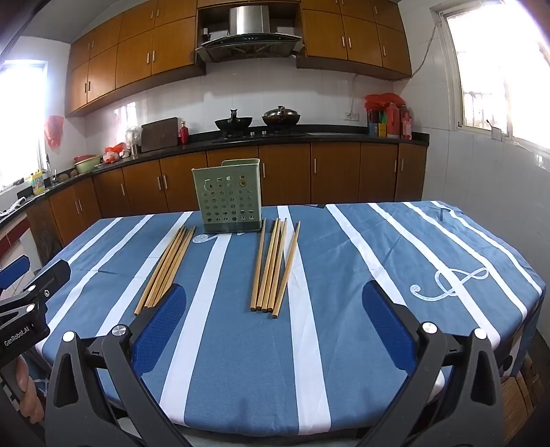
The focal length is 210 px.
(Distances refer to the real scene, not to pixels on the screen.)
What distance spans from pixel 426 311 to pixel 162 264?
42.6 centimetres

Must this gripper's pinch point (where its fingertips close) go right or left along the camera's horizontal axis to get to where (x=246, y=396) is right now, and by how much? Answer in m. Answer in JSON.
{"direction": "left", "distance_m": 0.027}

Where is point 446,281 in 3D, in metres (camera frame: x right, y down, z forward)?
(0.277, 0.095, 0.251)

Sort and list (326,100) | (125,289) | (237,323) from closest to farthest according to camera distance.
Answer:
(237,323) → (125,289) → (326,100)

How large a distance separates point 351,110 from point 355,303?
2.186 meters

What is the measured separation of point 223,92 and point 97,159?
5.062ft

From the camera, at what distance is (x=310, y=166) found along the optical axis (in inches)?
60.46

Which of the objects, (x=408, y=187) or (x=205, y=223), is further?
(x=408, y=187)

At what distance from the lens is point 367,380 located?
0.150 meters

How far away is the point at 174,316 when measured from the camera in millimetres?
88

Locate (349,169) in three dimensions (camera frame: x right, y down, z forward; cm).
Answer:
(58.3, -42.6, 156.3)

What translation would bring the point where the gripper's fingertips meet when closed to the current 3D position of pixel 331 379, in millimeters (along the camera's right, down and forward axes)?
(54, 114, 30)

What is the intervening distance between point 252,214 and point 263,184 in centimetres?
116.3

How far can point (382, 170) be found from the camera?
1585 millimetres

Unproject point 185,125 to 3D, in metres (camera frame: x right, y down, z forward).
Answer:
(-0.868, -0.943, 1.768)

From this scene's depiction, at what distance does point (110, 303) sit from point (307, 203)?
1531 mm

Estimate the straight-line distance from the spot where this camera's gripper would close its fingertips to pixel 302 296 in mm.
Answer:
159

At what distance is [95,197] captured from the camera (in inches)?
55.33

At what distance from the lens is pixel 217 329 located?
223 millimetres

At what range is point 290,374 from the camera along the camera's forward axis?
16.8cm

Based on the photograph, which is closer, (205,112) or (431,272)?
(431,272)

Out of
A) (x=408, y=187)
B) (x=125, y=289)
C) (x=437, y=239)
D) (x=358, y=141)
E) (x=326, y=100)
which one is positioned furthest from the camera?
(x=326, y=100)

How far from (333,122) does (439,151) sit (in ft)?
3.587

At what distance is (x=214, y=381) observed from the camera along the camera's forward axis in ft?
0.523

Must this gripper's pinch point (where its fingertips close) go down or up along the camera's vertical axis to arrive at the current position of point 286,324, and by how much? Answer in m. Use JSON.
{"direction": "down", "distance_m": 0.082}

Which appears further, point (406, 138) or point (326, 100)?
point (326, 100)

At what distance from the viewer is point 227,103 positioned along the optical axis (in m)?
1.771
